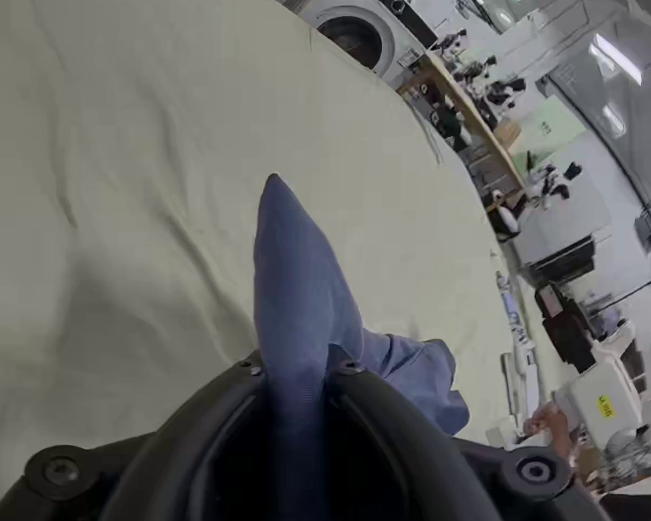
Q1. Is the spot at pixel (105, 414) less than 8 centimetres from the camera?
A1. no

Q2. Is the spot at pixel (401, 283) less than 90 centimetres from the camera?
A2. yes

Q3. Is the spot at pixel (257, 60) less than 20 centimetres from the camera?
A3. no

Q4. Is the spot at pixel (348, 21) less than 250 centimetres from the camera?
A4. yes

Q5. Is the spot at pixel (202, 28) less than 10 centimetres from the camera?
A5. no

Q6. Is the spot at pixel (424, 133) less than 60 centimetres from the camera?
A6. no

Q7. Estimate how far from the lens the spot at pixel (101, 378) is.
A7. 15.8 centimetres

